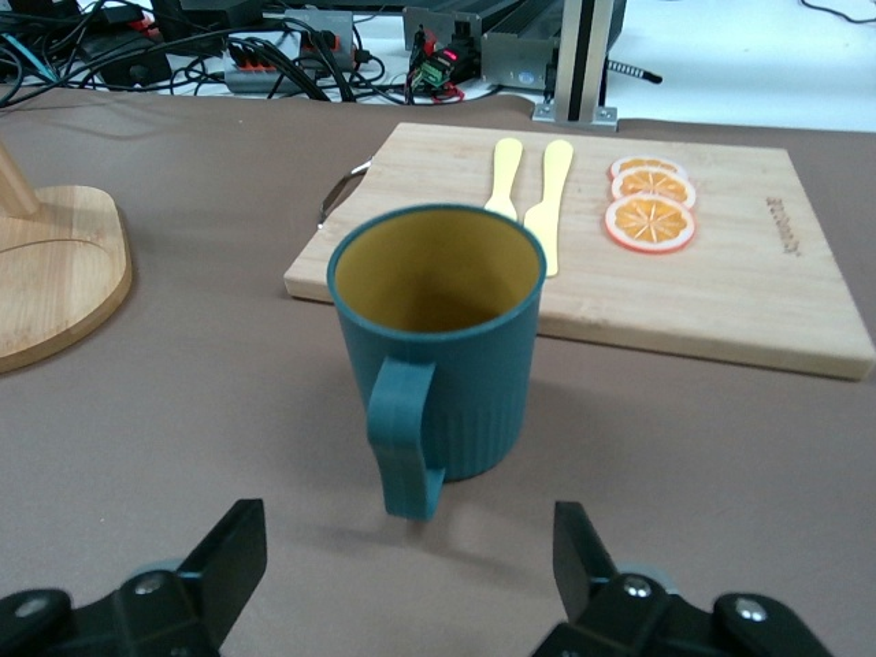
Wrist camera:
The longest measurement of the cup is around 11.9 cm.
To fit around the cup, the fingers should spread 7.1 cm.
